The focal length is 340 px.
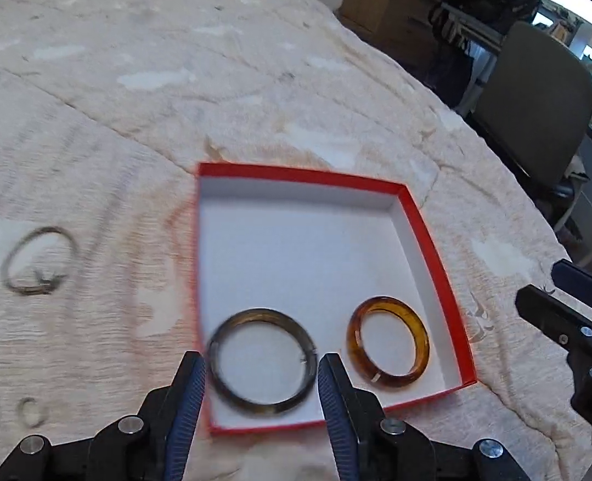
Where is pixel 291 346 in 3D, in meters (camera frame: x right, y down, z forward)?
(-0.003, 0.076, 0.235)

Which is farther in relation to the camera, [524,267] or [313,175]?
[524,267]

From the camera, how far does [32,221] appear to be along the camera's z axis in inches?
8.99

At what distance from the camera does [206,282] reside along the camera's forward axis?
9.59 inches

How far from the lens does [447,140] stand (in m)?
0.522

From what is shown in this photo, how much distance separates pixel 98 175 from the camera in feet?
0.914

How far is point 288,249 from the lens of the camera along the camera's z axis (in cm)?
28.6

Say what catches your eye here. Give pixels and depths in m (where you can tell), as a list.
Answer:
- red box (431,252): 0.293 m
- amber bangle (388,343)
- bed (155,65): 0.463 m
- dark bangle (262,363)

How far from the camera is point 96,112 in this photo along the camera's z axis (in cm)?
34.9

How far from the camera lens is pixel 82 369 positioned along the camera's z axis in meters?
0.173

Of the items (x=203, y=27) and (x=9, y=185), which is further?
(x=203, y=27)

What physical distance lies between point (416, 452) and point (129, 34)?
0.780 m

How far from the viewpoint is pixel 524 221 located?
44.0 centimetres

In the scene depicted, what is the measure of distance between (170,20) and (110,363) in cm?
79.2

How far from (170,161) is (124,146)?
0.059m

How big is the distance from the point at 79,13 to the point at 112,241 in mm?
856

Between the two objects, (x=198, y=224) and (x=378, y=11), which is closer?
(x=198, y=224)

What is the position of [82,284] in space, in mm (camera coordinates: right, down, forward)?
(-153, 29, 208)
